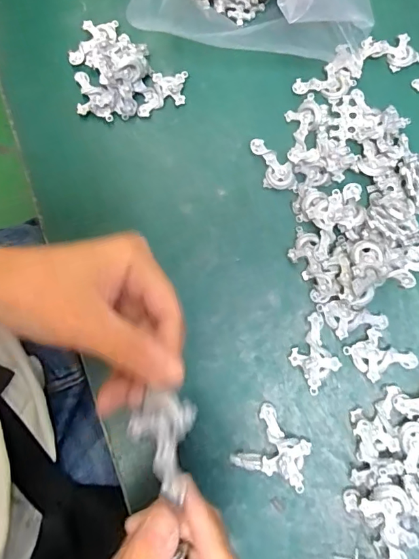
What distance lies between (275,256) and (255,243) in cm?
1.8

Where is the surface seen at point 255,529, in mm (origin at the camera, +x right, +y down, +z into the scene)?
(29, 149, 339)

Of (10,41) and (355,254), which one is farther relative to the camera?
(10,41)

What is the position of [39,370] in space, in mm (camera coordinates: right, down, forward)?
(-150, 71, 432)

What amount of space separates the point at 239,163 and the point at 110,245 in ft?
0.51

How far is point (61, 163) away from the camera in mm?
349

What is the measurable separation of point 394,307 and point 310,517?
5.79 inches

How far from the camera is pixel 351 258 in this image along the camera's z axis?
0.32 metres

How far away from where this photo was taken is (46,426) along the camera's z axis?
1.426ft

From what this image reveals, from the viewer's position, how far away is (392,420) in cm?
34.0

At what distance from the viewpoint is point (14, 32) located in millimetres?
359

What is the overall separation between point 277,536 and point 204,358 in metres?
0.11

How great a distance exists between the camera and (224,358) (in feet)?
1.13

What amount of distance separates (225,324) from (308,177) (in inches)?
5.01

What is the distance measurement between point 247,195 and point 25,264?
7.00 inches

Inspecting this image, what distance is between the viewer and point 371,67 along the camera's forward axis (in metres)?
0.36

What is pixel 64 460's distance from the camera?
0.45 meters

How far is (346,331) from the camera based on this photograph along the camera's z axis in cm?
34.1

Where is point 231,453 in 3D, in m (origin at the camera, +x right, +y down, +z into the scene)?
(0.014, 0.106, 0.339)
